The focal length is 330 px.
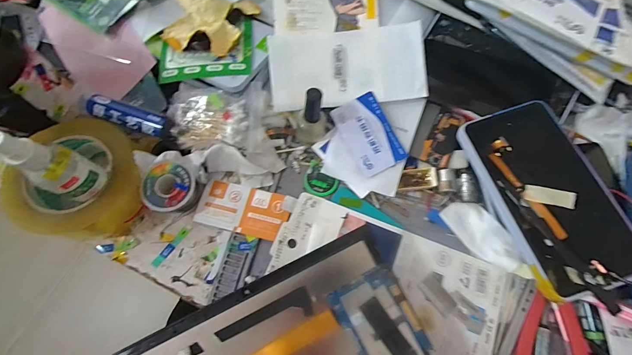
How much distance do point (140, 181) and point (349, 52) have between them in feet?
0.860

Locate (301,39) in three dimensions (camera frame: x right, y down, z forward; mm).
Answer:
(-16, -155, 370)

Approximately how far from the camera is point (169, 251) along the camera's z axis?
35.4 cm

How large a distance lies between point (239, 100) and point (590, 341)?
0.431 m

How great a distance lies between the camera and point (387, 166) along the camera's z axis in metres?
0.353

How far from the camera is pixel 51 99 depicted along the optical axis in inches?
13.46

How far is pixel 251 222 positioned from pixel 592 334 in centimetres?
35.5

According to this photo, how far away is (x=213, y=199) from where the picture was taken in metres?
0.362

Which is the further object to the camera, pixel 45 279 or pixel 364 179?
pixel 45 279

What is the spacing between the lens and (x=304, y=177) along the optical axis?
1.220 ft

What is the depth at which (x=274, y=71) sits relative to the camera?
36.6 cm

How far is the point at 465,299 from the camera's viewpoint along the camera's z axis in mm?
319

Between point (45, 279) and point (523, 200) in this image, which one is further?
point (45, 279)

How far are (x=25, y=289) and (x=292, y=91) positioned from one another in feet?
4.251

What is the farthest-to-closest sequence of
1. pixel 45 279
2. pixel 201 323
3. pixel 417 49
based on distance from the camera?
pixel 45 279 > pixel 417 49 > pixel 201 323

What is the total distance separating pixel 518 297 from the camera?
0.320 metres

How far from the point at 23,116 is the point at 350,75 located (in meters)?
0.324

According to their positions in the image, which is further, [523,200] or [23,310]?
[23,310]

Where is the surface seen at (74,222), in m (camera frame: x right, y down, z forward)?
(-0.233, 0.044, 0.331)

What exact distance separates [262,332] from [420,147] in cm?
24.4

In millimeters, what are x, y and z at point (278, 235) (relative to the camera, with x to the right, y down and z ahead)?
(-37, 60, 340)

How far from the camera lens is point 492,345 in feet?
1.005

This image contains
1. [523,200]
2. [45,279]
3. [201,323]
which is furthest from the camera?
[45,279]
